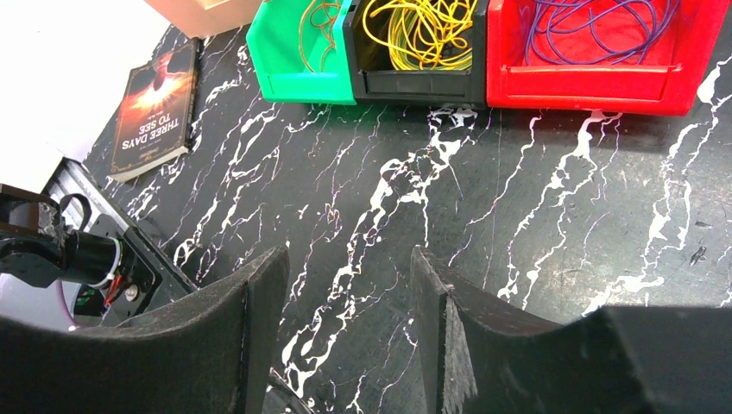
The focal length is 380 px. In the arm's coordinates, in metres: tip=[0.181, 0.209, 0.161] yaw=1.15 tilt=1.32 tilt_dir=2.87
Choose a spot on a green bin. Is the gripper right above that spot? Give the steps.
Green bin: at (291, 84)
Spot straight below the gripper: (455, 306)
Gap right in the image ≈ -0.131 m
Gap up in the image ≈ 0.224 m
Image right, in the arm's axes = (cos(yaw), sin(yaw)) = (cos(1.15), sin(1.15)) = (0.408, 0.913)
Image up, in the arm's axes = (-sin(yaw), cos(yaw)) = (-0.913, 0.408)
Move = gap right × image right + gap up × image up = -0.131 × (0.408, 0.913) + 0.224 × (-0.913, 0.408) = (-0.258, -0.028) m
New position = tip + move = (0.181, 0.209) + (-0.258, -0.028) = (-0.077, 0.181) m
Length of the move = √((-0.258)² + (-0.028)²) = 0.260 m
Lined up (within 0.02 m)? 0.260 ≥ 0.02, so no
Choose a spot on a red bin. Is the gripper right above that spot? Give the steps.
Red bin: at (649, 88)
Spot straight below the gripper: (455, 306)
Gap right in the image ≈ 0.142 m
Gap up in the image ≈ 0.112 m
Image right, in the arm's axes = (cos(yaw), sin(yaw)) = (cos(1.15), sin(1.15)) = (0.408, 0.913)
Image up, in the arm's axes = (-sin(yaw), cos(yaw)) = (-0.913, 0.408)
Move = gap right × image right + gap up × image up = 0.142 × (0.408, 0.913) + 0.112 × (-0.913, 0.408) = (-0.044, 0.175) m
New position = tip + move = (0.181, 0.209) + (-0.044, 0.175) = (0.137, 0.384) m
Length of the move = √((-0.044)² + 0.175²) = 0.180 m
Lined up (within 0.02 m)? 0.180 ≥ 0.02, so no
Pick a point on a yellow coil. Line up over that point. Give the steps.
Yellow coil: at (428, 28)
Spot straight below the gripper: (455, 306)
Gap right in the image ≈ 0.010 m, after correcting for the viewing angle (in raw pixels, the point is left of the landing spot)
Gap up in the image ≈ 0.239 m
Image right, in the arm's axes = (cos(yaw), sin(yaw)) = (cos(1.15), sin(1.15)) = (0.408, 0.913)
Image up, in the arm's axes = (-sin(yaw), cos(yaw)) = (-0.913, 0.408)
Move = gap right × image right + gap up × image up = 0.010 × (0.408, 0.913) + 0.239 × (-0.913, 0.408) = (-0.214, 0.107) m
New position = tip + move = (0.181, 0.209) + (-0.214, 0.107) = (-0.033, 0.316) m
Length of the move = √((-0.214)² + 0.107²) = 0.239 m
Lined up before moving (within 0.02 m)? 0.239 ≥ 0.02, so no
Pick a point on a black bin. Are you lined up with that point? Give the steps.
Black bin: at (451, 88)
Spot straight below the gripper: (455, 306)
Gap right in the image ≈ 0.025 m
Gap up in the image ≈ 0.160 m
Image right, in the arm's axes = (cos(yaw), sin(yaw)) = (cos(1.15), sin(1.15)) = (0.408, 0.913)
Image up, in the arm's axes = (-sin(yaw), cos(yaw)) = (-0.913, 0.408)
Move = gap right × image right + gap up × image up = 0.025 × (0.408, 0.913) + 0.160 × (-0.913, 0.408) = (-0.136, 0.088) m
New position = tip + move = (0.181, 0.209) + (-0.136, 0.088) = (0.045, 0.297) m
Length of the move = √((-0.136)² + 0.088²) = 0.162 m
Lined up (within 0.02 m)? 0.162 ≥ 0.02, so no
